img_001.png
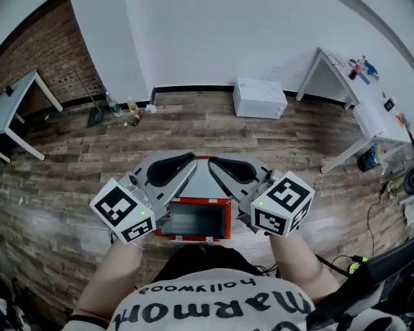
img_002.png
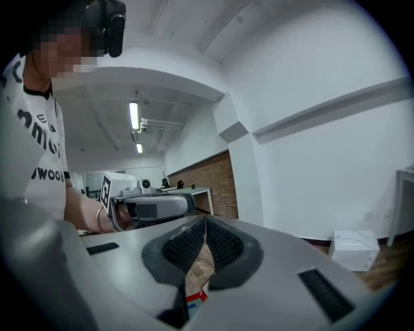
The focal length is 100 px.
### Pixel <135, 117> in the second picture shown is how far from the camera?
I'd estimate 2.06 meters.

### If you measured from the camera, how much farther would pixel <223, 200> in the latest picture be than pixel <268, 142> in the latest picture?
Depth difference is 0.78 meters.

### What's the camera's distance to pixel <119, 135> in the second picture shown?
3.24 meters from the camera.

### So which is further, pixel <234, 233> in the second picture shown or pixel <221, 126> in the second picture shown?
I'd go with pixel <221, 126> in the second picture shown.

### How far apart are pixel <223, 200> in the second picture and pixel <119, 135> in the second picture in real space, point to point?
My estimate is 4.71 meters.

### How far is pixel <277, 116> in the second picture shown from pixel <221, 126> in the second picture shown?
Roughly 0.74 meters.

